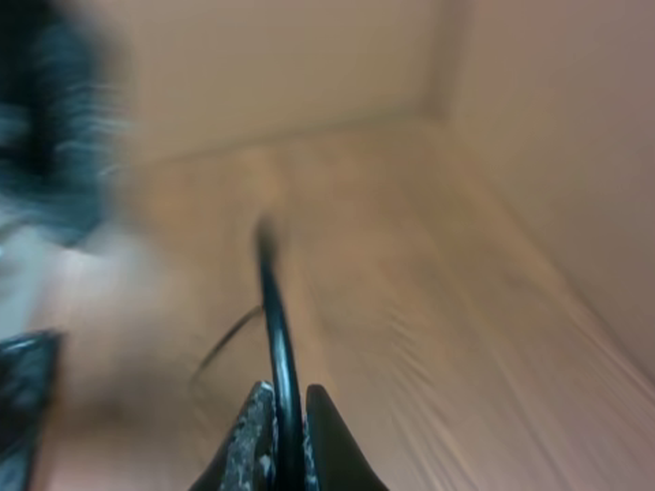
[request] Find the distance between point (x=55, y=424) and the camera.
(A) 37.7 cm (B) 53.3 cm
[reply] (B)
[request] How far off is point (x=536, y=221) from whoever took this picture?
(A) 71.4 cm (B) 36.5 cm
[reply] (A)
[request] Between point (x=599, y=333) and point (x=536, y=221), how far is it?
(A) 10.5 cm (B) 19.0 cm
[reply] (B)
